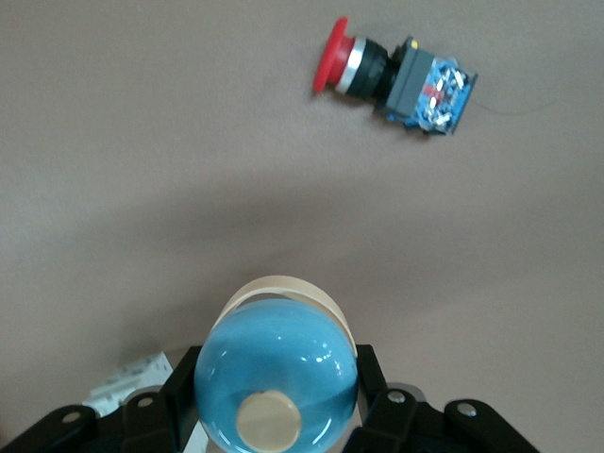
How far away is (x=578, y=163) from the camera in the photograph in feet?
0.724

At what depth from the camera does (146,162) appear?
0.218 meters

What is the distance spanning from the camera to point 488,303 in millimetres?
238

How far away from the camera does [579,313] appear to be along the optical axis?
0.788 ft

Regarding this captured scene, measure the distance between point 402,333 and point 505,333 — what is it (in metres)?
0.070

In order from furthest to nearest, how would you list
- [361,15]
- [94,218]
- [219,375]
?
[94,218] > [361,15] > [219,375]

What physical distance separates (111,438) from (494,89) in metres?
0.244

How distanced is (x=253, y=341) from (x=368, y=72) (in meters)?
0.142

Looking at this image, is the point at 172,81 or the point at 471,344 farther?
the point at 471,344

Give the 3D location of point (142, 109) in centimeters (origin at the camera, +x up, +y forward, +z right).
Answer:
(6.9, 21.2, -9.4)

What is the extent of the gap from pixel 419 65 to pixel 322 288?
139 mm

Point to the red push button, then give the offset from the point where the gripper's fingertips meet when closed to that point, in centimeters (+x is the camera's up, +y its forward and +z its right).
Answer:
(396, 75), offset (13.7, 2.0, 5.8)

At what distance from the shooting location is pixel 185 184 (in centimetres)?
22.0

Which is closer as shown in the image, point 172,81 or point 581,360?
point 172,81

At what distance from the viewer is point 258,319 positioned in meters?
0.121

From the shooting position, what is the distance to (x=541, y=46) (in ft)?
0.680

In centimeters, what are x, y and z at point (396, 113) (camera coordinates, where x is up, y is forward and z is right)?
(6.0, 19.1, 4.9)

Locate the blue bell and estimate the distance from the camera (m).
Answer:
[276,382], 0.113 m

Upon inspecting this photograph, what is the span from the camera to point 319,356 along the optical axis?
118 millimetres
